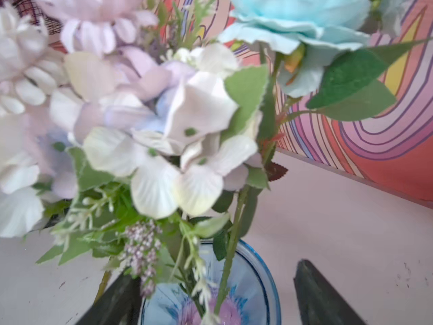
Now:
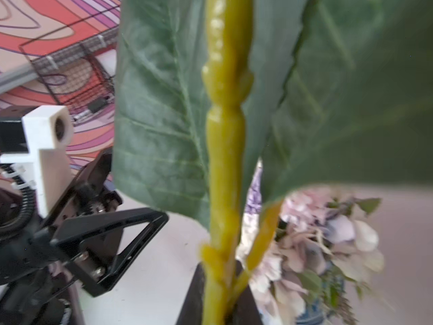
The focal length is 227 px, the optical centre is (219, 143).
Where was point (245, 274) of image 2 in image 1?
moved
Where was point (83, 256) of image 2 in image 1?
moved
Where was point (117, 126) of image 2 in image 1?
moved
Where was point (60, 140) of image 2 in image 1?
moved
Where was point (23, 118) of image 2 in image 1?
moved
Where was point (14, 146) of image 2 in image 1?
moved
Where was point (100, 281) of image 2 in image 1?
moved
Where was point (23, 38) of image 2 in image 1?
out of view
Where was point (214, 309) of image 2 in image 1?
moved
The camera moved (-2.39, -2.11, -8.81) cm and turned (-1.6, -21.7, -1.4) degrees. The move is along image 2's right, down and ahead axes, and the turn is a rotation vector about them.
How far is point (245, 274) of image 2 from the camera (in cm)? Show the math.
Match in image 1: it moved, so can't triangulate
Depth ≈ 7.6 cm
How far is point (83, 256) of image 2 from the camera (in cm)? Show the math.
Match in image 1: it moved, so can't triangulate
Depth ≈ 18.0 cm
